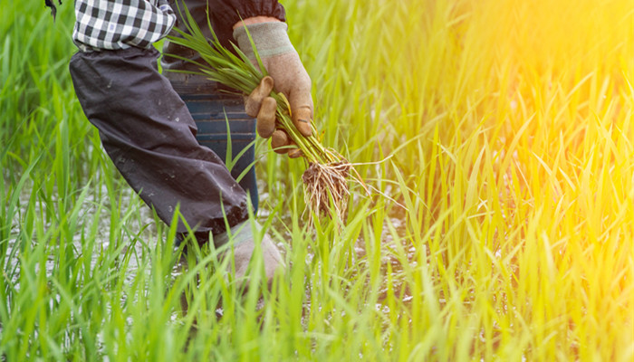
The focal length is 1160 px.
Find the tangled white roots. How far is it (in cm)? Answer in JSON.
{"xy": [327, 187], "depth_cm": 154.7}
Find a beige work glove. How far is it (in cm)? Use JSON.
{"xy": [279, 81], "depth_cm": 154.9}
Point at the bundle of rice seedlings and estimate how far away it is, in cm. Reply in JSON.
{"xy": [246, 80], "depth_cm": 153.5}
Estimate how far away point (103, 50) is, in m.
1.423
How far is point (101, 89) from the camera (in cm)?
142.5
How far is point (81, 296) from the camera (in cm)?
139.2
